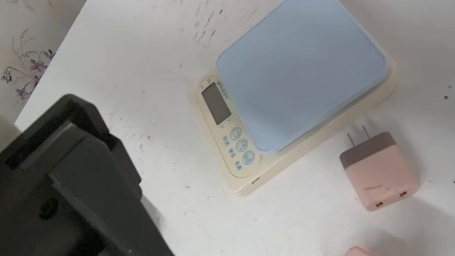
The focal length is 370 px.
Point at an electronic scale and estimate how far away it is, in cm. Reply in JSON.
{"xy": [306, 72], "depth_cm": 32.8}
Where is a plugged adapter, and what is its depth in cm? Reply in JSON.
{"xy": [383, 178], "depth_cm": 27.6}
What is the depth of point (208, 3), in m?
0.468
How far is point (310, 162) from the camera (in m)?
0.337
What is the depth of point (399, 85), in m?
0.317
